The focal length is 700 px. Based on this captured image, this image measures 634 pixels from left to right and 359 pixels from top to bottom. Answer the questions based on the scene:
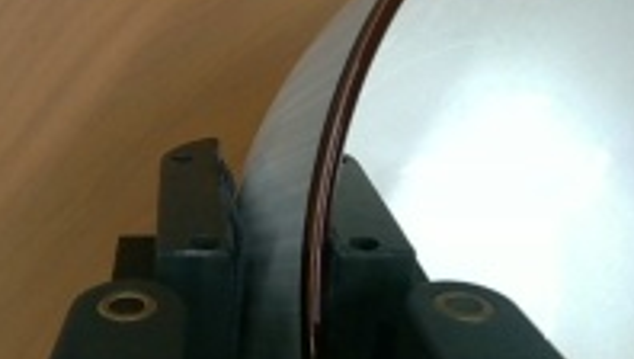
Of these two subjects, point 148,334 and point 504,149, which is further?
point 504,149

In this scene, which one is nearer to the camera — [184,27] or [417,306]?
[417,306]

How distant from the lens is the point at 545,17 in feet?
0.388

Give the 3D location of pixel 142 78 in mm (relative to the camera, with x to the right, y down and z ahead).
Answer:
(-37, -21, 144)

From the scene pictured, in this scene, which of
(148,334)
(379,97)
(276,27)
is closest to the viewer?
(148,334)

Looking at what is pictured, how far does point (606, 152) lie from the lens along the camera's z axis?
13.5 cm

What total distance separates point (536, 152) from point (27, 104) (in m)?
0.100

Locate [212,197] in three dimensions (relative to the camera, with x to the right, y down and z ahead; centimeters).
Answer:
(-1.5, 0.2, 9.6)

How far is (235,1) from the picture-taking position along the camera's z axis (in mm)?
151

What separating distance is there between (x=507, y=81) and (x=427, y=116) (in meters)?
0.015

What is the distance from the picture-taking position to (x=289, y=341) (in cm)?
7.9

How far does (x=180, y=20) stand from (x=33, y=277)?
0.204ft

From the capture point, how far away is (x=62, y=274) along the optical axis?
136 millimetres

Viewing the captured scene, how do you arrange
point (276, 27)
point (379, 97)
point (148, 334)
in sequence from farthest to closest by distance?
point (276, 27), point (379, 97), point (148, 334)

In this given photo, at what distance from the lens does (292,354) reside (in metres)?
0.078

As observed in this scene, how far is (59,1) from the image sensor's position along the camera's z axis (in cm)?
14.1

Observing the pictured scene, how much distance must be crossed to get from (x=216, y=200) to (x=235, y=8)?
6.9 centimetres

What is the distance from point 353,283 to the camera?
0.260ft

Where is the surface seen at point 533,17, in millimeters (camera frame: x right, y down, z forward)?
(33, -25, 118)

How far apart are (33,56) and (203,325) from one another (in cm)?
8.5

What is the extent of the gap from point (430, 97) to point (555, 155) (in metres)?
0.027

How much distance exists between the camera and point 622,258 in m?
0.132
